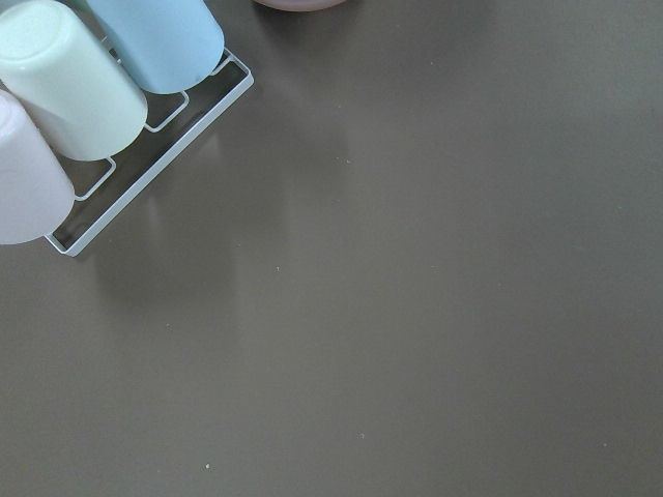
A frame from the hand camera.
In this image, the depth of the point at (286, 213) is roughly 41.2 centimeters.
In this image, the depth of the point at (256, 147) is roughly 42.6 centimeters.
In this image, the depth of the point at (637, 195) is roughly 39.7 centimeters.
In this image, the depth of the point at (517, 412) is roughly 37.1 centimeters.
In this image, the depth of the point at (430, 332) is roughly 38.6 centimeters.
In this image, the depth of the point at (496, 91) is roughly 42.3 centimeters.
